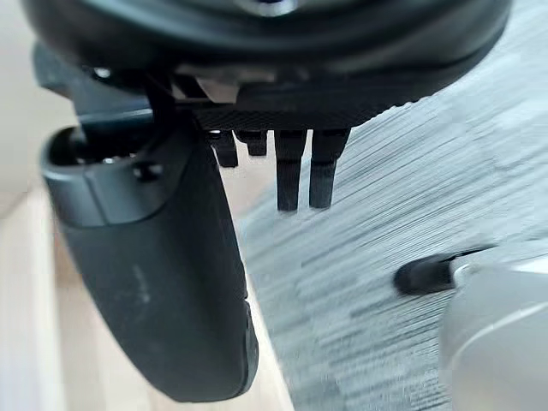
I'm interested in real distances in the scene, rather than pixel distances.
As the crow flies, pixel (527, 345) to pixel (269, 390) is 54 centimetres.
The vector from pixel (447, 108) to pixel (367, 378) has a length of 58 centimetres.
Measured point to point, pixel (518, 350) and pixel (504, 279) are 7 centimetres apart.
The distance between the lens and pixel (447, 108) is 54 centimetres.
